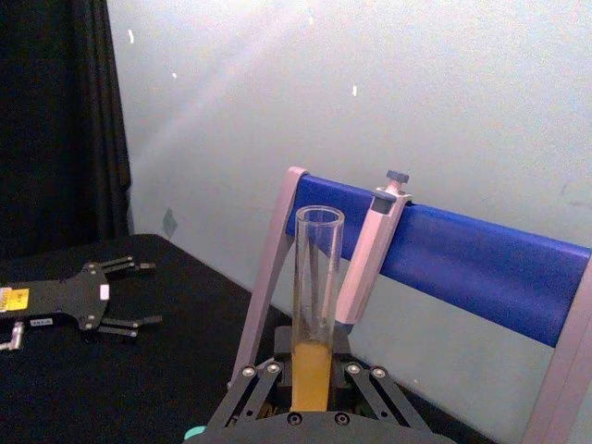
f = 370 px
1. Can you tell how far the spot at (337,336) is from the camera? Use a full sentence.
The spot at (337,336) appears at a camera distance of 147 mm.
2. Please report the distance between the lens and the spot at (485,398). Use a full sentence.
The depth of the spot at (485,398) is 404 mm.
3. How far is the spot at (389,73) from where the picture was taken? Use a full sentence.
The spot at (389,73) has a depth from the camera of 412 mm.
